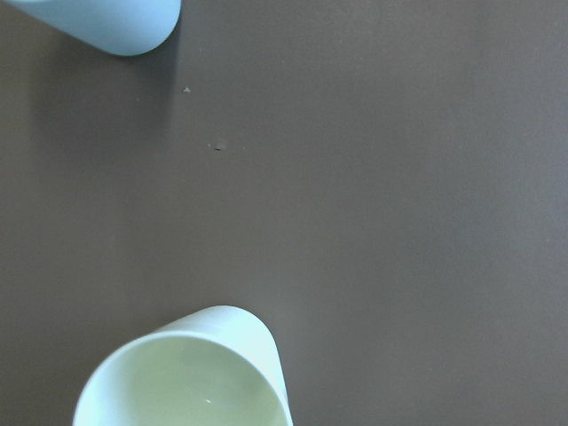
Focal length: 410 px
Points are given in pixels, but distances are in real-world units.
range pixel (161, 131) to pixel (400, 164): 13.0 cm
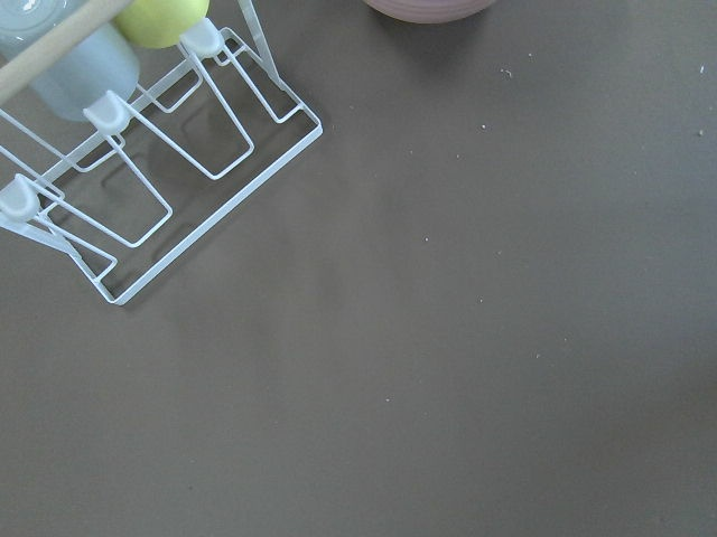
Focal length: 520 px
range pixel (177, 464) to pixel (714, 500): 40.2 cm
